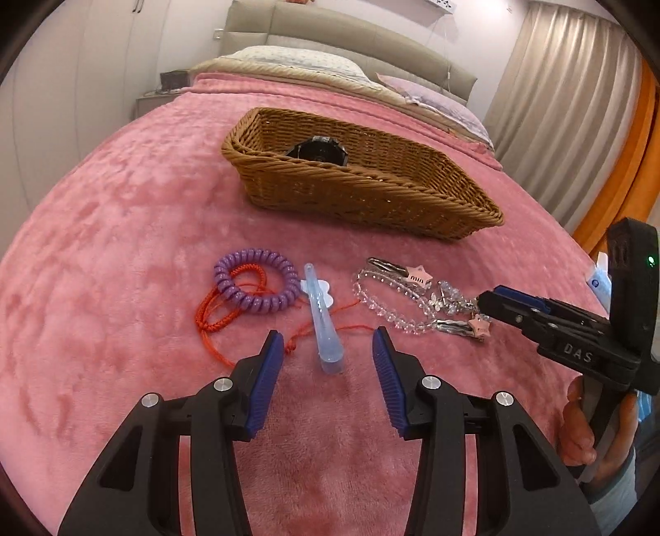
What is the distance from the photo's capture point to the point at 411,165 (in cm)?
34.4

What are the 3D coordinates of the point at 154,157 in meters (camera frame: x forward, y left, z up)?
(0.239, 0.222, 0.146)

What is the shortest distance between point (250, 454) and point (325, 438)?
37 mm

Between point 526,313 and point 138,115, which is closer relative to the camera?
point 526,313

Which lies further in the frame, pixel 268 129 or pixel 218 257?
pixel 268 129

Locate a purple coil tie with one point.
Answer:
[256,285]

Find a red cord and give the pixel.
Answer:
(215, 318)

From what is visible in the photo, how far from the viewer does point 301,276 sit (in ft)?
0.564

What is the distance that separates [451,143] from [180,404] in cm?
134.7

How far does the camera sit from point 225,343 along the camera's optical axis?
0.405 feet

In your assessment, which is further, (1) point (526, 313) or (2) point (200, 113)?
(2) point (200, 113)

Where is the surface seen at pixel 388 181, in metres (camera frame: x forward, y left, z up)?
(0.182, -0.045, 0.070)

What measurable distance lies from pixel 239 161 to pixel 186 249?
0.072 m

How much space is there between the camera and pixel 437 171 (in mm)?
334

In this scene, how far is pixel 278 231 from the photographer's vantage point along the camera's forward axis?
0.198 meters

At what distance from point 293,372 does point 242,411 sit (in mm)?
57

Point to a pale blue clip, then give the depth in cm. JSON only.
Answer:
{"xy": [322, 322], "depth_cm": 14.2}

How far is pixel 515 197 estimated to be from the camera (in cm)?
71.9

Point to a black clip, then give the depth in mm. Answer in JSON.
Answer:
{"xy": [320, 149], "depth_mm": 224}

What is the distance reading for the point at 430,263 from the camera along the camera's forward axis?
0.227 metres

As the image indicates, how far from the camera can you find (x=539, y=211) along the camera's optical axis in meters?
0.789

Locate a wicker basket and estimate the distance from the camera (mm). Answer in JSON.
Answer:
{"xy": [371, 198], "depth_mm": 201}
